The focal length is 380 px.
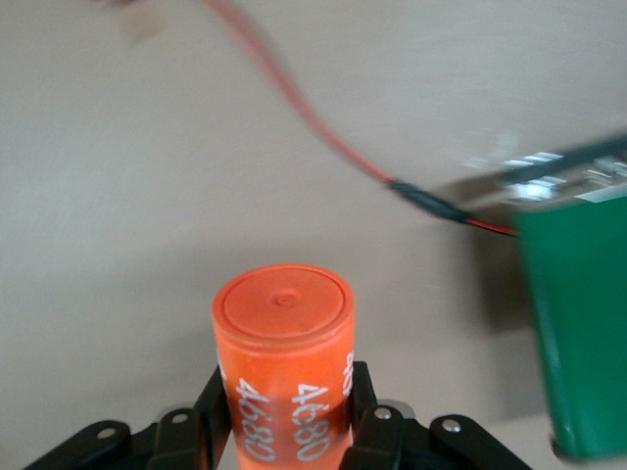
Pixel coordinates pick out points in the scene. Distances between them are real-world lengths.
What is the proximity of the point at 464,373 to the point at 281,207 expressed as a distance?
0.184 m

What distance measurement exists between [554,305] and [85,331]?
0.321 m

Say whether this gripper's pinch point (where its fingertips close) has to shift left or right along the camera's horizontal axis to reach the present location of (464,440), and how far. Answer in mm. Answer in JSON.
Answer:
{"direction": "right", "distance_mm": 50}

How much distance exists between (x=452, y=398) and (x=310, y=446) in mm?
198

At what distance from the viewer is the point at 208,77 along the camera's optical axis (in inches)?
10.05

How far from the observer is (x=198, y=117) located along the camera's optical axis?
260 mm

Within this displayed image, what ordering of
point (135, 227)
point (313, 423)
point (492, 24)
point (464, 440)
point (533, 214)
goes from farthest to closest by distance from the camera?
1. point (135, 227)
2. point (492, 24)
3. point (533, 214)
4. point (313, 423)
5. point (464, 440)

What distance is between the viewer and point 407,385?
28.6 cm

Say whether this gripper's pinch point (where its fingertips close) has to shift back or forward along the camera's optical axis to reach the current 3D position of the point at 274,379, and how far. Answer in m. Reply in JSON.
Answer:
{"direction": "back", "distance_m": 0.052}

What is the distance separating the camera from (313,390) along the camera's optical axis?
0.382 ft

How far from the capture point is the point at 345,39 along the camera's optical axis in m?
0.247

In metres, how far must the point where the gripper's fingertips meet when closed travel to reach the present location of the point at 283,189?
0.141

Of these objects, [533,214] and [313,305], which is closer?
[313,305]

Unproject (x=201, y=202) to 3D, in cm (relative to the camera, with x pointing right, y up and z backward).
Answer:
(-8.2, 2.6, -27.0)

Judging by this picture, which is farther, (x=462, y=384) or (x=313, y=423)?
(x=462, y=384)

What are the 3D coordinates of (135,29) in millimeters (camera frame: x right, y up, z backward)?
(-121, 140, -252)

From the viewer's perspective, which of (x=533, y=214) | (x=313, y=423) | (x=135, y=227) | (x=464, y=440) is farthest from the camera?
(x=135, y=227)

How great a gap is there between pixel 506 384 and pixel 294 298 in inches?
9.16

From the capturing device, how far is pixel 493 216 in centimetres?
26.2

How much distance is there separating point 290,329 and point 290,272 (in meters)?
0.030

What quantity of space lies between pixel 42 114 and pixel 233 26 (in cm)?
14.8

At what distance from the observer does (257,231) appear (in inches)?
10.69

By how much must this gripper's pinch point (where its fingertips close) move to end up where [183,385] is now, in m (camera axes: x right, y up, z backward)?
(-0.093, -0.052, -0.130)

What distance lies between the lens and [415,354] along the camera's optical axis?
281 mm

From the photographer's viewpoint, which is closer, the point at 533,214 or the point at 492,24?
the point at 533,214

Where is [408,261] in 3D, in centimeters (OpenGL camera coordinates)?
(6.5, -1.6, -27.0)

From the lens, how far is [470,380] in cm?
28.3
